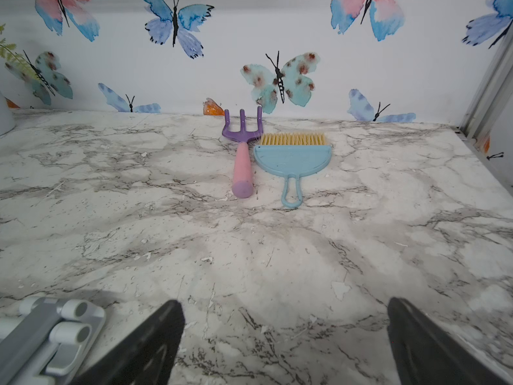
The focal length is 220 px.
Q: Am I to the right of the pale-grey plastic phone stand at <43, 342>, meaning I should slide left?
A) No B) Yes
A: B
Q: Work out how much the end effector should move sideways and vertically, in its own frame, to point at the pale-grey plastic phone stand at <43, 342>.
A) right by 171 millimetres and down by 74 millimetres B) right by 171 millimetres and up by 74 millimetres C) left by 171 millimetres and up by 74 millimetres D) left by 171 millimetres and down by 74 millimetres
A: D
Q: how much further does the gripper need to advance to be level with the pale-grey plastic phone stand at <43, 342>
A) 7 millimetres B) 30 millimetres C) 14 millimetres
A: B
